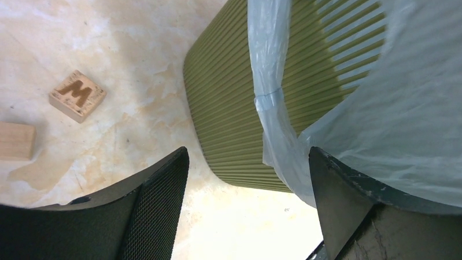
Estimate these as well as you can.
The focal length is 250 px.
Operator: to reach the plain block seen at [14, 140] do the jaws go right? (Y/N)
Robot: N
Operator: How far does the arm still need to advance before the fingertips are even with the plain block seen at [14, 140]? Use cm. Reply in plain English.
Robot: About 2.3 cm along the axis.
